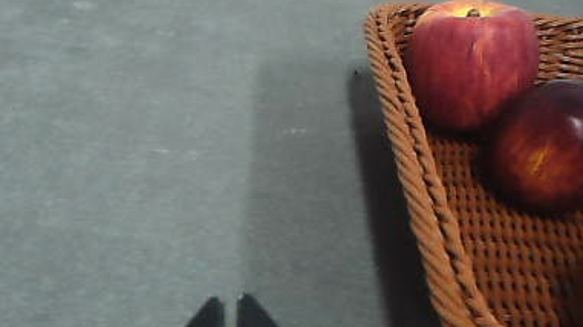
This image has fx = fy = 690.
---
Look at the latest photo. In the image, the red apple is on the right.
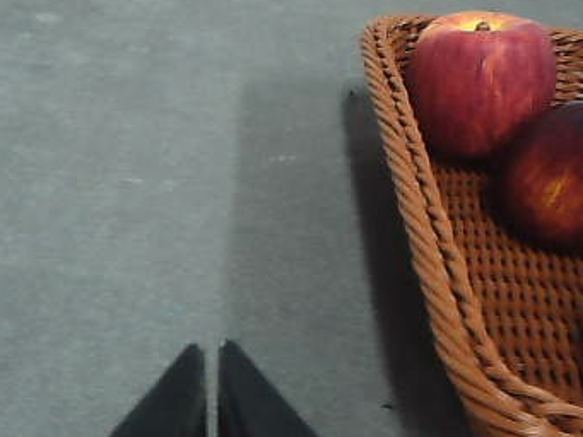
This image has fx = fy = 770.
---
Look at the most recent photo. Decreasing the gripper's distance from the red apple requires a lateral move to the right.
